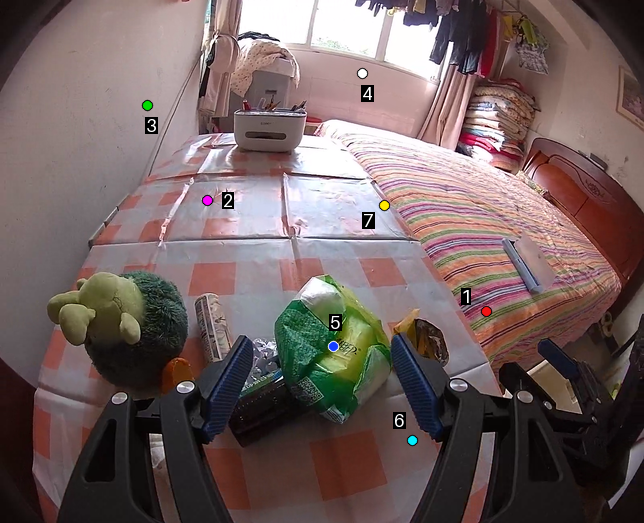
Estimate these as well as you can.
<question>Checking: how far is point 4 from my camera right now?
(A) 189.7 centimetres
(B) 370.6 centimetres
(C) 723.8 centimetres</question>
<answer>A</answer>
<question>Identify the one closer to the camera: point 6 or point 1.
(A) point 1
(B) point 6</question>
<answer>B</answer>
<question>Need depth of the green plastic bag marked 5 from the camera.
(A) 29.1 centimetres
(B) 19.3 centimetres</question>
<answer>B</answer>
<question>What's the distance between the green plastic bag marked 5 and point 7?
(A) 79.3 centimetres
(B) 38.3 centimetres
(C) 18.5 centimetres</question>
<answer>B</answer>
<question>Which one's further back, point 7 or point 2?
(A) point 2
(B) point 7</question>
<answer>B</answer>
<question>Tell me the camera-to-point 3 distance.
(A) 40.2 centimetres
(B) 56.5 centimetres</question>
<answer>B</answer>
